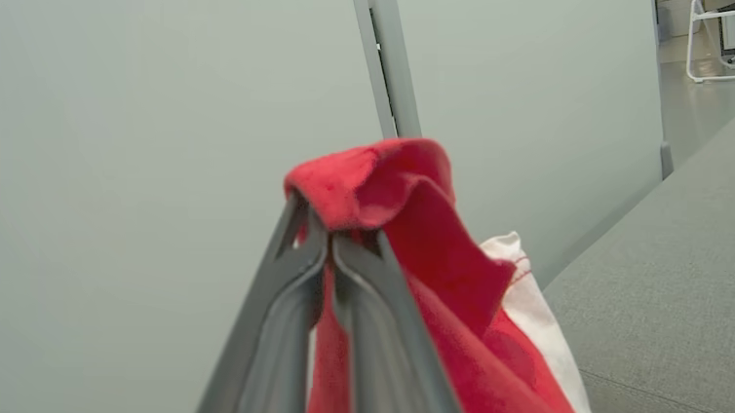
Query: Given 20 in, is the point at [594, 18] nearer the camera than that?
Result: No
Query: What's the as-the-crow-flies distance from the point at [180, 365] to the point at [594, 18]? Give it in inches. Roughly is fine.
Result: Roughly 44 in in a straight line.
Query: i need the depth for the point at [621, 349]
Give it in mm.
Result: Maybe 503 mm.
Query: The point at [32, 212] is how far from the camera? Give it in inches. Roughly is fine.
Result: It's roughly 18 in from the lens.
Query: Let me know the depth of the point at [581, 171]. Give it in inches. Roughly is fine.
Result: Its depth is about 45 in.
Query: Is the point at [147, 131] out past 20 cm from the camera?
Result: Yes
